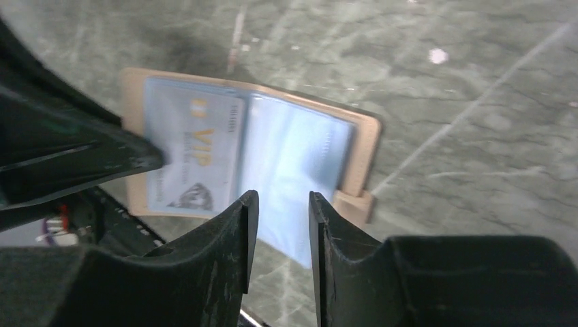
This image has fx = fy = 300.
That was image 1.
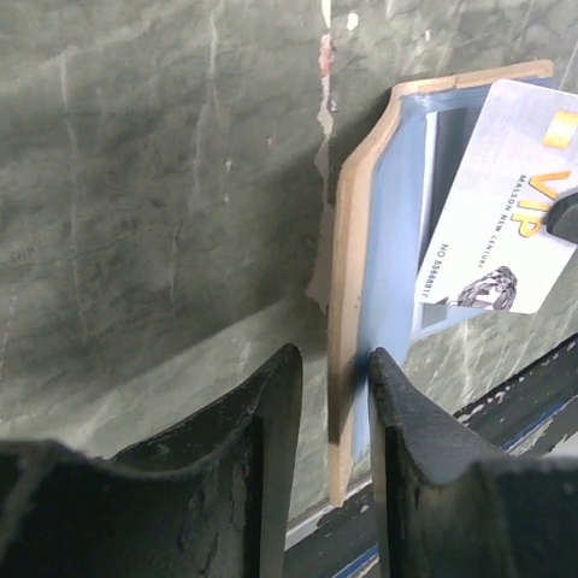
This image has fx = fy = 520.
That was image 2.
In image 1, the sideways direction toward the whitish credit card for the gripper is left.
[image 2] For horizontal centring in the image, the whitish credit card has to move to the left.
